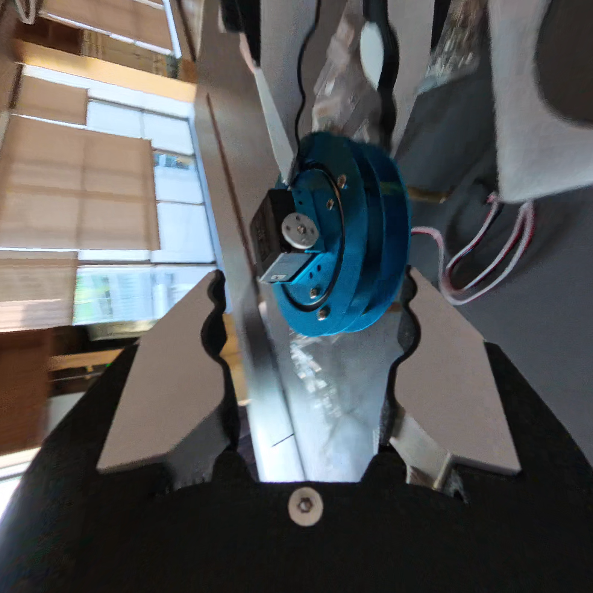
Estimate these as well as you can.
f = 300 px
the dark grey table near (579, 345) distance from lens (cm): 12.4
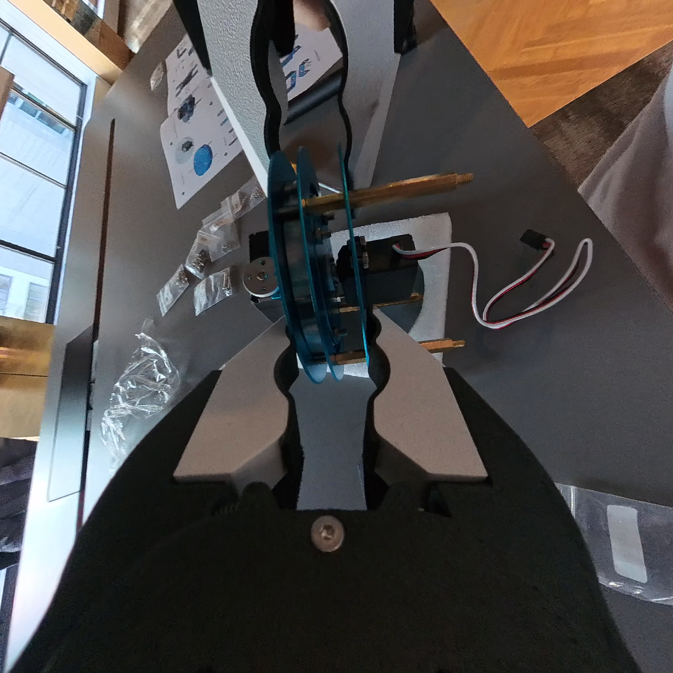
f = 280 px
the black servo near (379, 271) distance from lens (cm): 14.4
